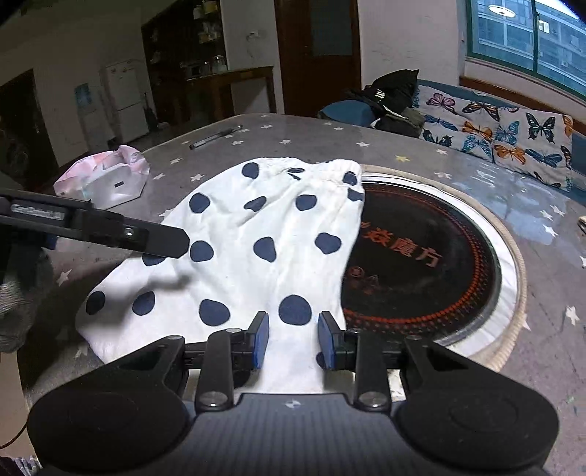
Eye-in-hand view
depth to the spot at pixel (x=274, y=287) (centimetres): 16.2
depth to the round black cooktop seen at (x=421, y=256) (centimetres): 22.3
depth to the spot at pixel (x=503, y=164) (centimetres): 117.6
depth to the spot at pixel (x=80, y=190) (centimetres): 35.3
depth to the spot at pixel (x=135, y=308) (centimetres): 14.8
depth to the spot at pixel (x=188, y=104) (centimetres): 317.0
